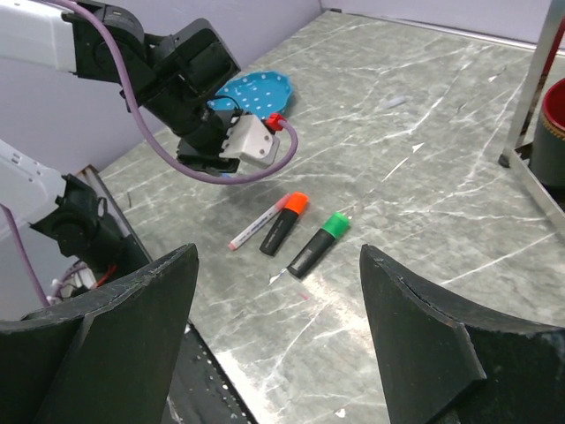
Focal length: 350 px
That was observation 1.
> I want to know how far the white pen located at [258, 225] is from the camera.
about 52.5 cm
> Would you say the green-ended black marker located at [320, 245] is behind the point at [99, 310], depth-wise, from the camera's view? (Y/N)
Y
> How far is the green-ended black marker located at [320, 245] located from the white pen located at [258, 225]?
about 11.1 cm
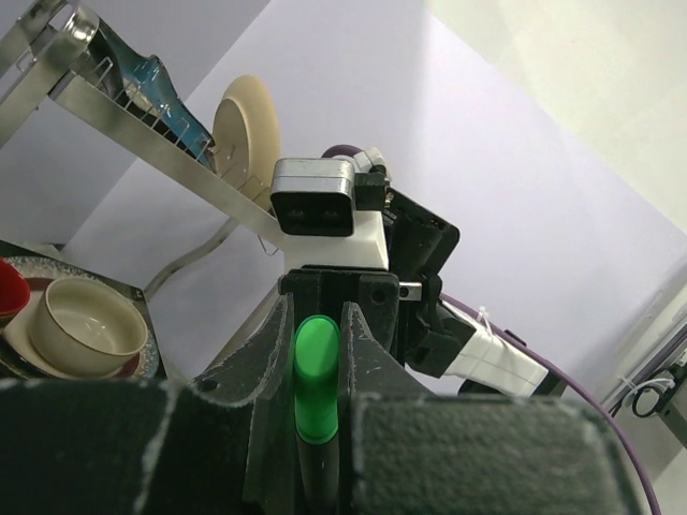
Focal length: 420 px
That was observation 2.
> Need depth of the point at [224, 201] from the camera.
about 49.1 cm
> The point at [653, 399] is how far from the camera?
about 63.4 cm
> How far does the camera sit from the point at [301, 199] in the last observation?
about 20.7 cm
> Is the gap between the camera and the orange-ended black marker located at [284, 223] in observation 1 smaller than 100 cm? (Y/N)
Y
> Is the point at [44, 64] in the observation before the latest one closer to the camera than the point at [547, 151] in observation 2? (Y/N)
Y
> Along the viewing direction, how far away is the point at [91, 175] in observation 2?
about 83.7 cm
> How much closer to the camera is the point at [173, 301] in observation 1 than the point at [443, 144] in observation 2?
68.4 cm
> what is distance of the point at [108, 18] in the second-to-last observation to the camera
about 33.6 cm
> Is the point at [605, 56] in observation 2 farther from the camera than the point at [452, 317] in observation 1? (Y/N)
Y
